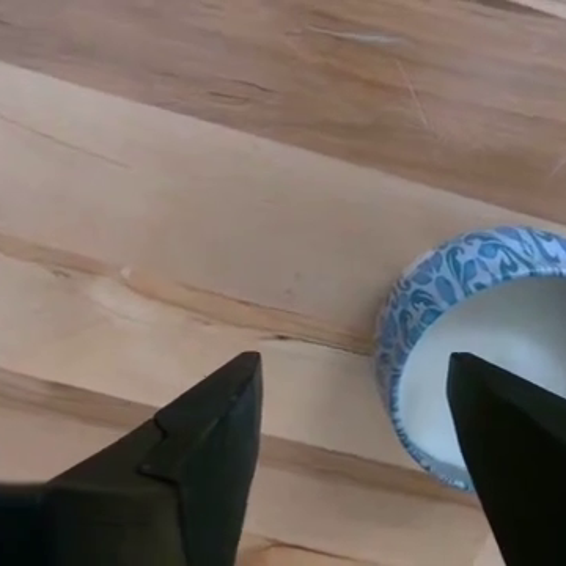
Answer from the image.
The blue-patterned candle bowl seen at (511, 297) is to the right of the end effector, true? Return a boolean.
True

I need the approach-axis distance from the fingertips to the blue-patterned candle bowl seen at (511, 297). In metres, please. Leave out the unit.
0.006

